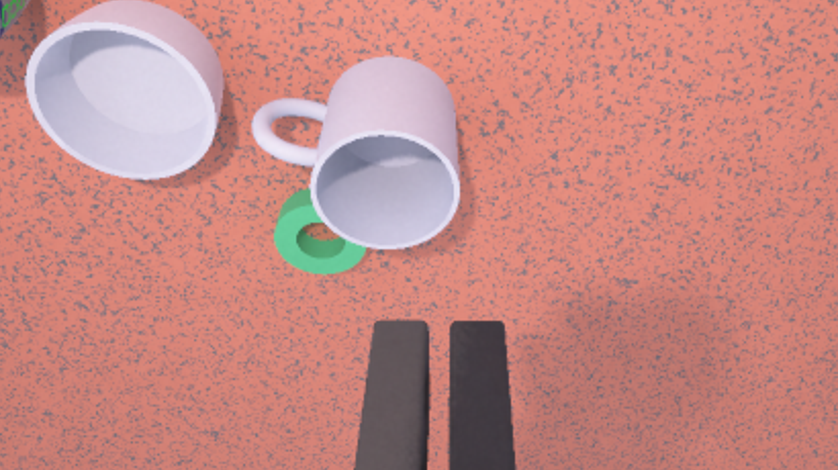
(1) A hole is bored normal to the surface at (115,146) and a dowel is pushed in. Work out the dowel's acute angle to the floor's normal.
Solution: 83 degrees
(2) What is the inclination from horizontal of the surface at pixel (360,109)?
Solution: 90 degrees
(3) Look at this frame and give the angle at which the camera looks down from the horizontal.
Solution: 50 degrees
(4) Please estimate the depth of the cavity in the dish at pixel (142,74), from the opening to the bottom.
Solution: 1.4 inches
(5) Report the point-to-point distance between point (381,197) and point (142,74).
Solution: 6.0 inches
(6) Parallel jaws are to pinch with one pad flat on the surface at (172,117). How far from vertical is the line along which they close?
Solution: 0 degrees
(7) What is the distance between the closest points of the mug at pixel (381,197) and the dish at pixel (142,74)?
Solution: 0.8 inches
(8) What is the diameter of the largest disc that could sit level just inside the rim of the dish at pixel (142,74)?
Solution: 3.5 inches
